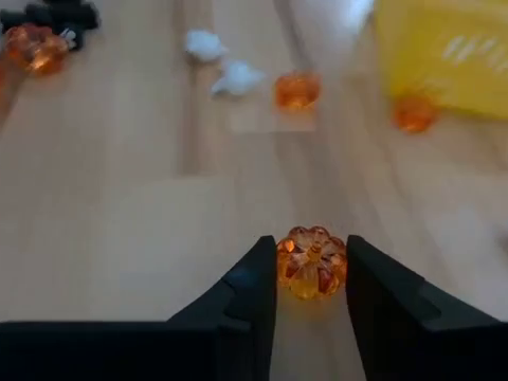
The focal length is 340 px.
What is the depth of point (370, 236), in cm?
13.3
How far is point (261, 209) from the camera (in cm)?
13.4
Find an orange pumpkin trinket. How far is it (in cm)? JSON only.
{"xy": [311, 262], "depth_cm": 10.3}
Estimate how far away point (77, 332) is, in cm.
3.5
